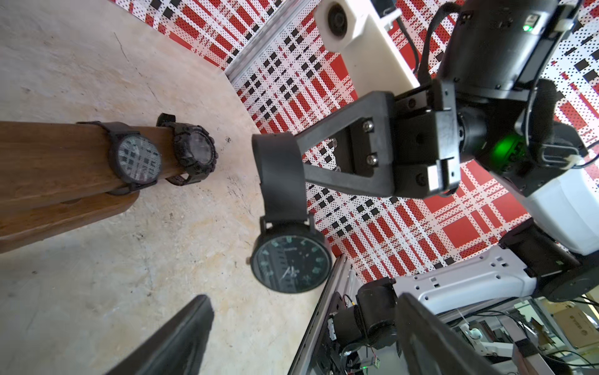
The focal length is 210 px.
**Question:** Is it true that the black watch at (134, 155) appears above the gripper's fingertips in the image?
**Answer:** yes

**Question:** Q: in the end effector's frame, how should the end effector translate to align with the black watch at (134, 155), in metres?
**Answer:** left 0.142 metres / up 0.029 metres

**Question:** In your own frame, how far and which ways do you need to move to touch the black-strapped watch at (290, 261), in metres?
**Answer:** left 0.006 metres / up 0.015 metres / forward 0.010 metres

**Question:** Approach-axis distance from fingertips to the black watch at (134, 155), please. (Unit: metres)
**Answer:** about 0.106 metres

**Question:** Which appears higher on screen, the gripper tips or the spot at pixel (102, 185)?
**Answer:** the spot at pixel (102, 185)

